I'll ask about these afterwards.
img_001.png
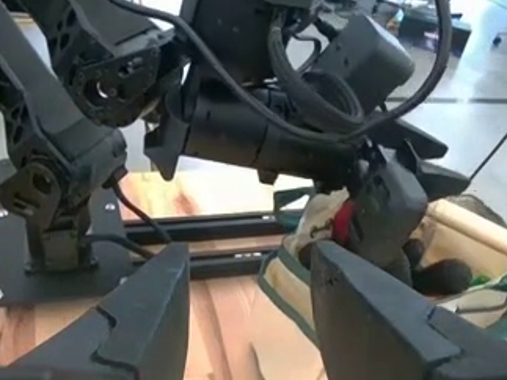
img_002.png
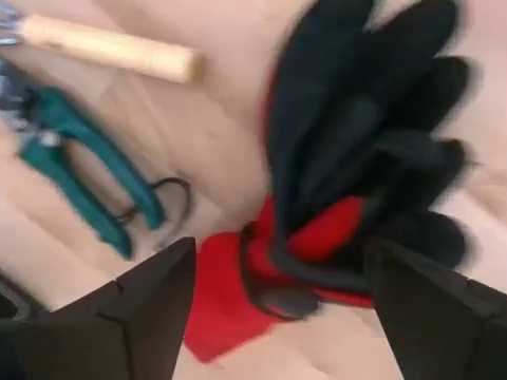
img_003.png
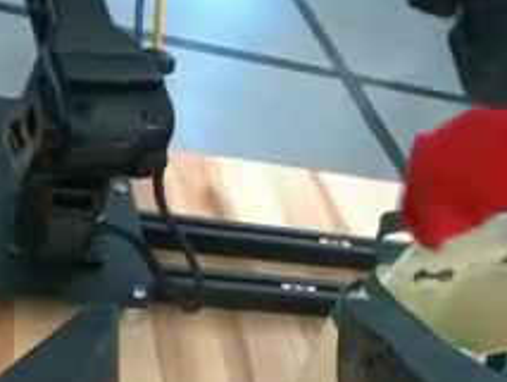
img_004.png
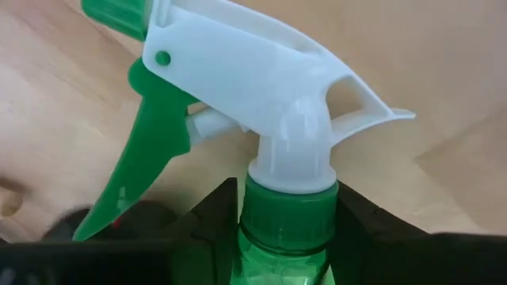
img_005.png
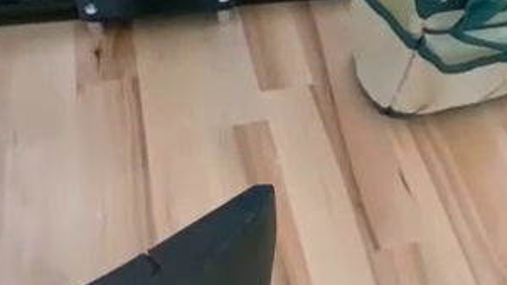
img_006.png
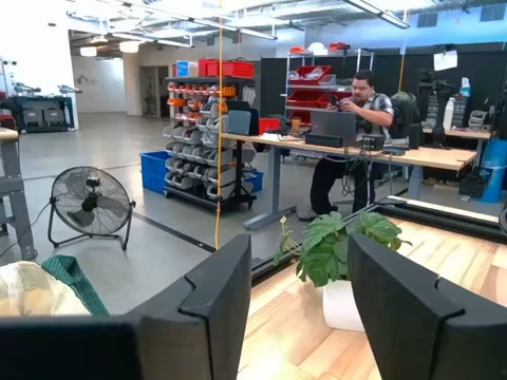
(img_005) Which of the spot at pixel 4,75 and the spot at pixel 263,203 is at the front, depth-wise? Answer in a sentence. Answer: Of the two, the spot at pixel 4,75 and the spot at pixel 263,203, the one nearest the camera is the spot at pixel 263,203.
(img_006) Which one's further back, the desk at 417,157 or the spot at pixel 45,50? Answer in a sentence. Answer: Looking at the desk at 417,157 and the spot at pixel 45,50, the one further back is the spot at pixel 45,50.
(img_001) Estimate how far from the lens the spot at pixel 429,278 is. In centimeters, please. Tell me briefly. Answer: The depth of the spot at pixel 429,278 is 36.3 cm.
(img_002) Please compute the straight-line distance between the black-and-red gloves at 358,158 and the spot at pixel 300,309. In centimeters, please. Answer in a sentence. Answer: A string stretched from the black-and-red gloves at 358,158 to the spot at pixel 300,309 would measure 6.6 cm.
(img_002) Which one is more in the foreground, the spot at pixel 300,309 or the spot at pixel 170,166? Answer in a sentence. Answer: Of the spot at pixel 300,309 and the spot at pixel 170,166, nearest the camera position is the spot at pixel 300,309.
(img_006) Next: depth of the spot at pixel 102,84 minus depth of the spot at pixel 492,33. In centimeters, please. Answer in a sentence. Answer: Measured from the camera, the spot at pixel 102,84 sits behind the spot at pixel 492,33 by 161.6 cm.
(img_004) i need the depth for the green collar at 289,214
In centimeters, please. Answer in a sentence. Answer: The scene depth at the green collar at 289,214 is 7.0 cm.
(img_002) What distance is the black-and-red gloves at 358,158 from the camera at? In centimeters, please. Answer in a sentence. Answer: The black-and-red gloves at 358,158 appear at a camera distance of 13.5 cm.
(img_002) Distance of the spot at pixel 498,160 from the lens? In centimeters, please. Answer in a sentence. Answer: From where the picture was taken, the spot at pixel 498,160 is about 16.6 cm away.
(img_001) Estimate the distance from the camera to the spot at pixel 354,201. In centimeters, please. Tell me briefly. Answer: The spot at pixel 354,201 sits 32.8 cm from the camera.
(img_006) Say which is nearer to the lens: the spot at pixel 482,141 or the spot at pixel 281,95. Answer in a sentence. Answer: Between the spot at pixel 482,141 and the spot at pixel 281,95, the lens is nearest to the spot at pixel 482,141.
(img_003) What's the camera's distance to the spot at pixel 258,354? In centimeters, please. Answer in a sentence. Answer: From the lens, the spot at pixel 258,354 is about 53.1 cm away.
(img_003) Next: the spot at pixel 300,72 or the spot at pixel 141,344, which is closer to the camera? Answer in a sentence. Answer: Of the spot at pixel 300,72 and the spot at pixel 141,344, the camera is closer to the spot at pixel 141,344.
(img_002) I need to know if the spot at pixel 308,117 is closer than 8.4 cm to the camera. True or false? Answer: false
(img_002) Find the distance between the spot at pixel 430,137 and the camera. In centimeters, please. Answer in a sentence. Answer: The distance from the camera to the spot at pixel 430,137 is 13.2 cm.
